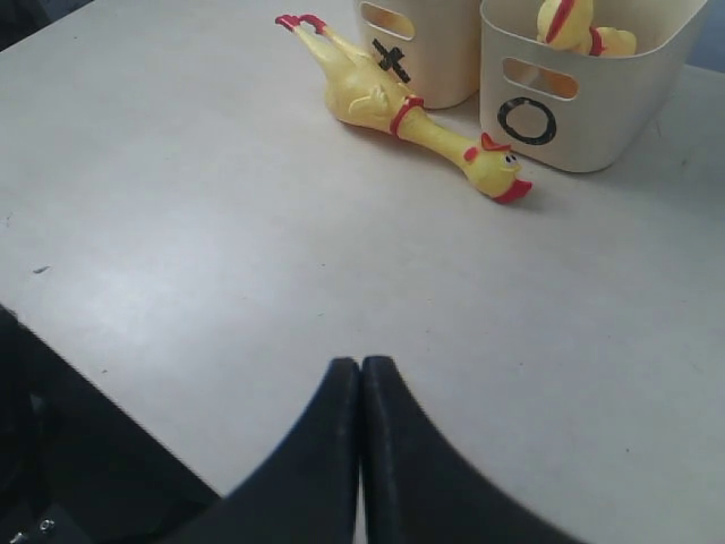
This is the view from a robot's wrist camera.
Prompt: What is the distance between the camera and the surface at (18, 268)? Report lengths in centimeters.
Response: roughly 59 centimetres

Prompt: What's the depth of the surface at (510, 172) in this frame? Report lengths in centimeters.
Response: roughly 55 centimetres

Prompt: Less than 30 centimetres from the camera: is that where the surface at (563, 262) is?
Response: no

Prompt: Depth to the surface at (241, 433), please. Report lengths in centimeters.
Response: roughly 45 centimetres

Prompt: ok so the surface at (657, 248) and the surface at (357, 119), which one is further away from the camera in this shot
Response: the surface at (357, 119)

Prompt: Guess how far the surface at (552, 145) is from the lens. Report lengths in centimeters.
Response: roughly 57 centimetres

